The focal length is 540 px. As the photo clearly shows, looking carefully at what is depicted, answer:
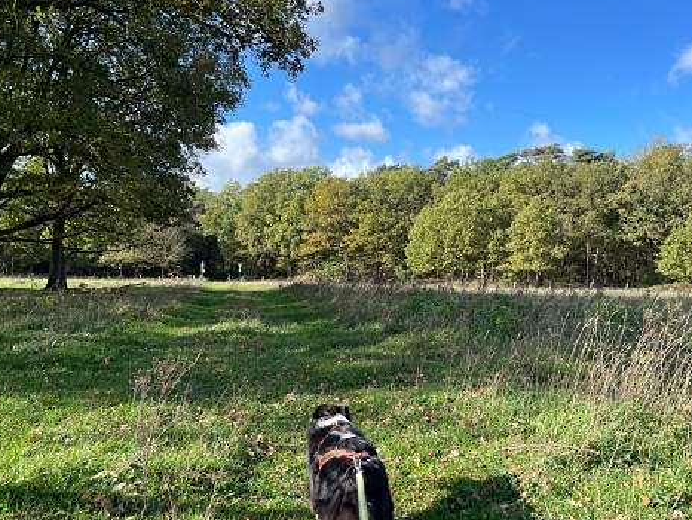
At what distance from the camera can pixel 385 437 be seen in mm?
5516

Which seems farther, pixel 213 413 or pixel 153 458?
pixel 213 413

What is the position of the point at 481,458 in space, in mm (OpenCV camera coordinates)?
(1276, 1859, 4891)

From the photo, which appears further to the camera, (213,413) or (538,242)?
(538,242)

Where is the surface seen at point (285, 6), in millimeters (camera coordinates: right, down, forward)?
(-1118, -4781, 10530)

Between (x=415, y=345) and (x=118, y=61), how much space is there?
13.5 meters

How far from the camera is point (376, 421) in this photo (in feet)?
19.9

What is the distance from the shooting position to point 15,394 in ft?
21.7

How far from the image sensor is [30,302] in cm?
1612

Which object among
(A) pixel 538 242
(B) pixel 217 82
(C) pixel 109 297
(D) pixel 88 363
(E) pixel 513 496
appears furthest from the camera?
(A) pixel 538 242

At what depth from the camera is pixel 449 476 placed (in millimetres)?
4593

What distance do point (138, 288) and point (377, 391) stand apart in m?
22.9

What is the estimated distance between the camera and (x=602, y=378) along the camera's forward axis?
216 inches

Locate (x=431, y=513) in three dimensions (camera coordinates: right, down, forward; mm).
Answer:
(653, 1933, 3982)

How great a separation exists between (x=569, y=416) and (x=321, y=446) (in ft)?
9.03

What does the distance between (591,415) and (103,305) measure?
45.4 ft

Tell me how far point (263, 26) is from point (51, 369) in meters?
7.27

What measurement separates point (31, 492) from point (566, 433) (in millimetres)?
4418

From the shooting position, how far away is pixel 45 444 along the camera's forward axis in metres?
5.04

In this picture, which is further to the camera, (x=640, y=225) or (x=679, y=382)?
(x=640, y=225)

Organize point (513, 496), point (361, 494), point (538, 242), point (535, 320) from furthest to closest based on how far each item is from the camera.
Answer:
point (538, 242) > point (535, 320) > point (513, 496) > point (361, 494)

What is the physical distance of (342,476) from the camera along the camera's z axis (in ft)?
10.3

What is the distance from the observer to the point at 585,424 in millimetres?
4800
